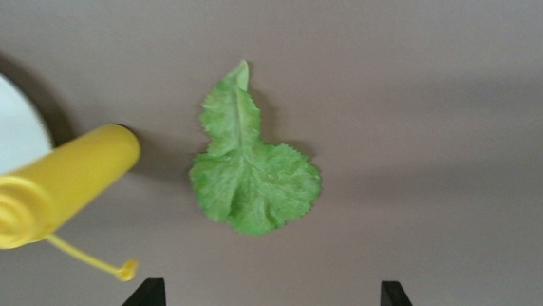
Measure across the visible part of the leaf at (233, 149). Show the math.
Actual size ≈ 14.4 cm
Endpoints: (203, 104), (283, 224)
Size in pixels = √((283 - 203)² + (224 - 104)²) = 144 px
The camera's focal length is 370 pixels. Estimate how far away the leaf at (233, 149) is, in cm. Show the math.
Depth = focal length · actual size / size in pixels = 370 · 14.4 / 144 = 37.0 cm
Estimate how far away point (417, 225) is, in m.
0.389
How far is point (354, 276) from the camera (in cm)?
41.1
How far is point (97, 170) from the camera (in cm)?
28.5
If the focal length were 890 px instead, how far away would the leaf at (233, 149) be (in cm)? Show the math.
Depth = focal length · actual size / size in pixels = 890 · 14.4 / 144 = 89.0 cm
